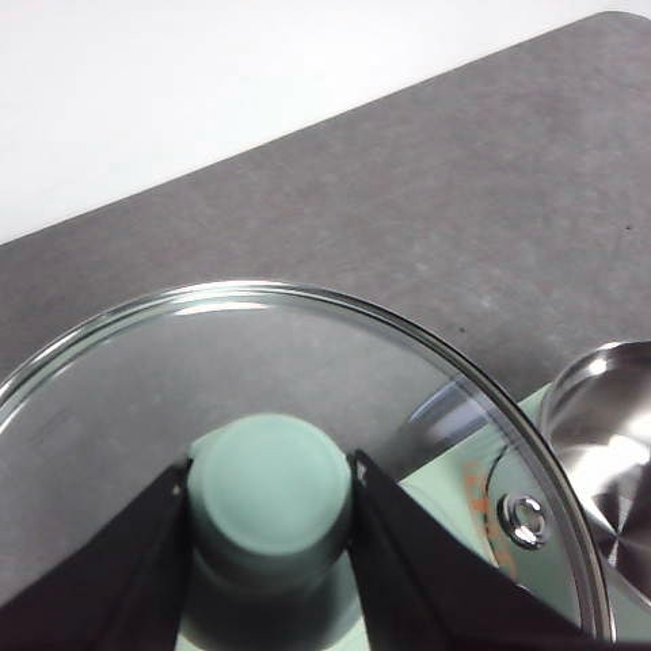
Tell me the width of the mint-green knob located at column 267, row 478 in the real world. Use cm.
2.7
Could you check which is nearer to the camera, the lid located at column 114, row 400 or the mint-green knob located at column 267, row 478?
mint-green knob
